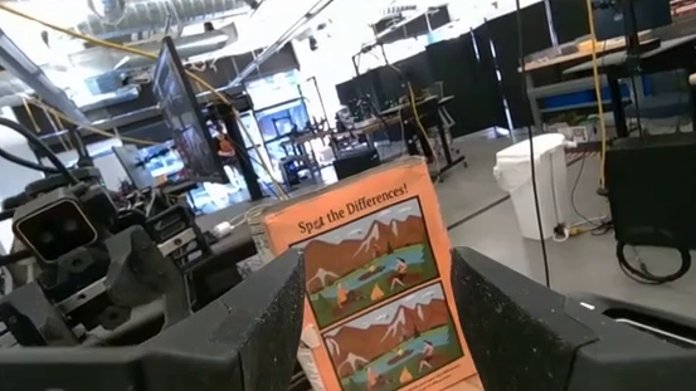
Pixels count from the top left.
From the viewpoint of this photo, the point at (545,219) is 2.6 meters away.
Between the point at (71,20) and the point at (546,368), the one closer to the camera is the point at (546,368).
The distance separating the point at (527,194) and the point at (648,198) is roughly 0.7 meters.
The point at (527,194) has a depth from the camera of 2.6 meters.
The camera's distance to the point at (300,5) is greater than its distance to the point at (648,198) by 2.8 meters.
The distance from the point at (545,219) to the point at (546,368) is 2.9 meters.
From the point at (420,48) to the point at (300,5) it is 1.6 meters.
